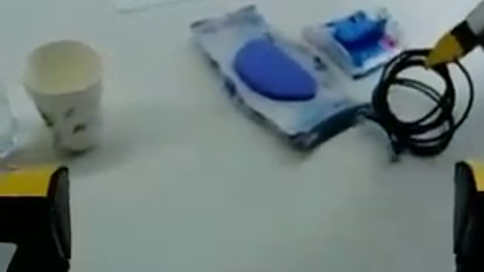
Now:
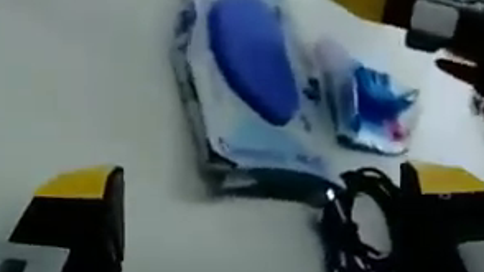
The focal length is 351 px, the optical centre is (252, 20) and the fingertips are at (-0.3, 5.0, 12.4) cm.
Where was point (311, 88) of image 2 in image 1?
[317, 63]
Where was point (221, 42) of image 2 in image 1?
[255, 82]
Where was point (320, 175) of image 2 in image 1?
[352, 106]
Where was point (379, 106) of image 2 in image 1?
[366, 38]
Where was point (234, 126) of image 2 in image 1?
[292, 116]
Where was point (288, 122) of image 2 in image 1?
[317, 93]
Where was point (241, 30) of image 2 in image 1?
[259, 67]
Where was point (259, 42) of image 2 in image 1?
[272, 64]
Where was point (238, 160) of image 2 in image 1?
[305, 129]
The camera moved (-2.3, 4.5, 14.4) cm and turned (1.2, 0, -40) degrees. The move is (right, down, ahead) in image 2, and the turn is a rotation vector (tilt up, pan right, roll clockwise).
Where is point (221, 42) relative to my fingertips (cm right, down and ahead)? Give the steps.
Match in image 1: (255, 82)
Lens distortion: small
Without the rotation = (255, 82) rotated by (-1.2, 0, 40) degrees = (212, 76)
Shift in y = 76 - 42 = 34 px
Pixels from centre = 76 - 20 = 56 px
Depth = (focal length × move down - pixels from centre × move ahead) / shift = (351 × 4.5 - 56 × 14.4) / 34 = (1579.5 - 806.4) / 34 = 773.1 / 34 = 22.7 cm
Right of the camera = (x - centre x) × depth / focal length = (221 - 252) × 22.7 / 351 = -2.0 cm
Down from the camera = (y - centre y) × depth / focal length = (42 - 20) × 22.7 / 351 = 1.4 cm
From the fingertips = (right, down, depth) - fingertips = (-2.0, 1.4, 22.7) - (-0.3, 5.0, 12.4) = (-1.7, -3.6, 10.3) cm
Between the fingers? no
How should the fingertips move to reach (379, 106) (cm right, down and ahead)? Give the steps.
Match in image 1: (366, 38)
Lens distortion: too large to triangulate
Estimated depth ≈ 31.8 cm
Right of the camera ≈ 12.3 cm
Down from the camera ≈ 8.3 cm
From the fingertips = (right, down, depth) - fingertips = (12.3, 8.3, 31.8) - (-0.3, 5.0, 12.4) = (12.6, 3.3, 19.4) cm
Between the fingers? no
